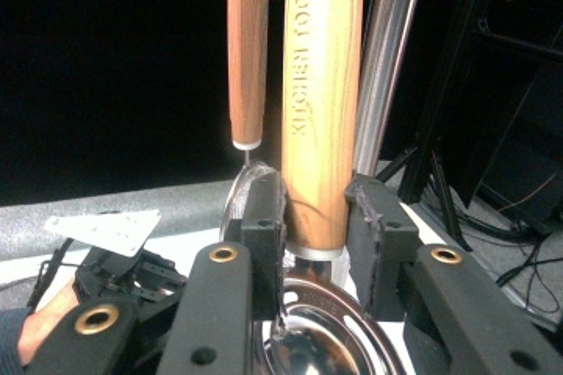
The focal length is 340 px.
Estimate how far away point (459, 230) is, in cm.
139.6
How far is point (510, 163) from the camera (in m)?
1.398
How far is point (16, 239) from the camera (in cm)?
133.2
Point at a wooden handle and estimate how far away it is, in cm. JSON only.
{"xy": [324, 21], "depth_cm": 8.8}
